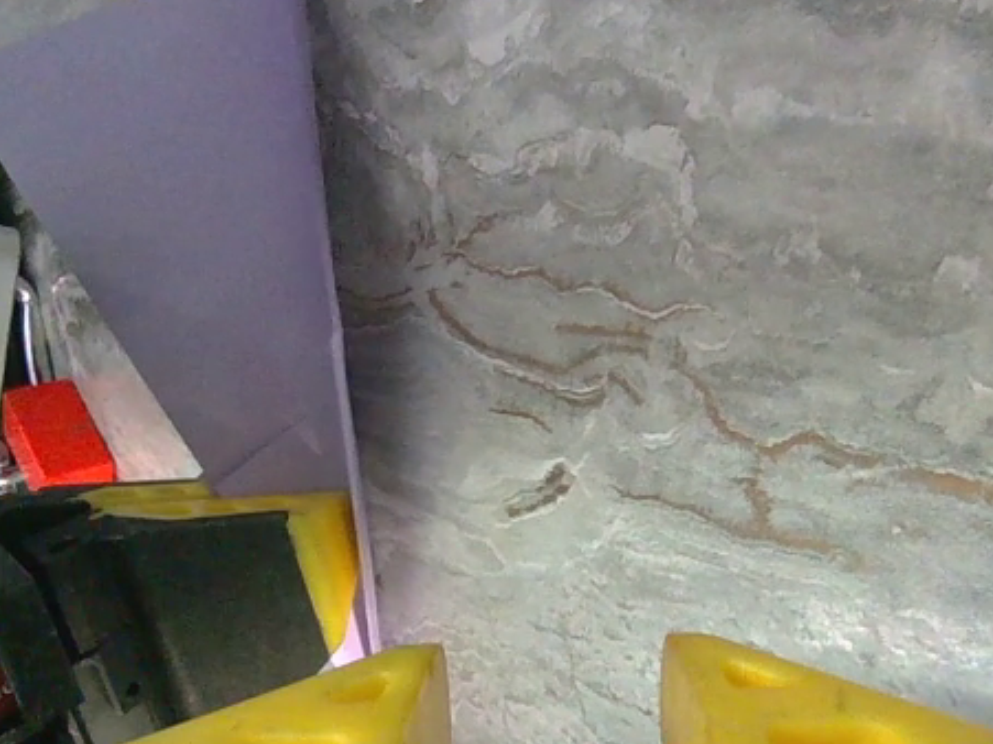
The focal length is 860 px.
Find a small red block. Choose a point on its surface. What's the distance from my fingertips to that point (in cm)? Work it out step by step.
Where the fingertips would meet: at (556, 680), depth ≈ 9.3 cm
Small red block: at (56, 443), depth ≈ 38.5 cm
Forward = object depth - fingertip depth = 38.5 - 9.3 = 29.2 cm
Right of the fingertips ≈ -22.2 cm
Down from the fingertips ≈ 0.4 cm
Distance = sqrt(forward^2 + right^2 + down^2) = sqrt(29.2^2 + (-22.2)^2 + 0.4^2) = 36.7 cm
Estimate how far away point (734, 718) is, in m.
0.072
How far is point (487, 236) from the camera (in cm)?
17.2
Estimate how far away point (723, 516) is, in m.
0.142
